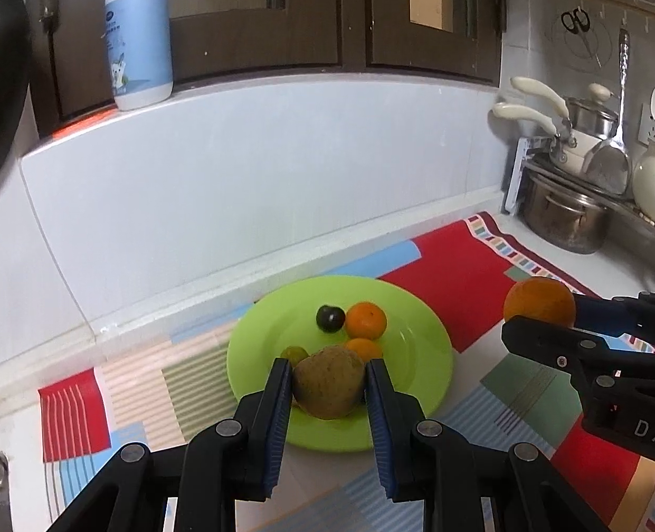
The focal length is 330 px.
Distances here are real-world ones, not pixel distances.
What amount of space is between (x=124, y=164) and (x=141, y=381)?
21.5 centimetres

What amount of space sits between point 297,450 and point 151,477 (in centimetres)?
20.3

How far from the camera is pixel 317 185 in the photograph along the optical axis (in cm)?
36.1

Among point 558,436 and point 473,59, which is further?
point 473,59

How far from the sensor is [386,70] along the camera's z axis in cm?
39.5

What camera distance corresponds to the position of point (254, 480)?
62mm

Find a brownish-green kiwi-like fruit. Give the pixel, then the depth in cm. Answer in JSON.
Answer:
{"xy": [328, 382], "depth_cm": 10.3}

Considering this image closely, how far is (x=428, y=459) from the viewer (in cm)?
6.6

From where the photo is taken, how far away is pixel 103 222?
245 millimetres

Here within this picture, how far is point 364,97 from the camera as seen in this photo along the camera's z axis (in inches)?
13.05

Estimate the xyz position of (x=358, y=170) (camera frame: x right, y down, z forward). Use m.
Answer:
(0.037, -0.116, 0.380)

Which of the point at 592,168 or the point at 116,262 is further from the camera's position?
the point at 592,168

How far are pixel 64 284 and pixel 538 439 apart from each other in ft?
1.562

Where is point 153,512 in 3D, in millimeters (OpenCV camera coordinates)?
(-41, 57, 52)

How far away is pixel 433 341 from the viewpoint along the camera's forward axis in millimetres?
308

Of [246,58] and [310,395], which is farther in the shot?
[246,58]

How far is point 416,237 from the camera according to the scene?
1.548 feet

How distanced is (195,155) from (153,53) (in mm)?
109
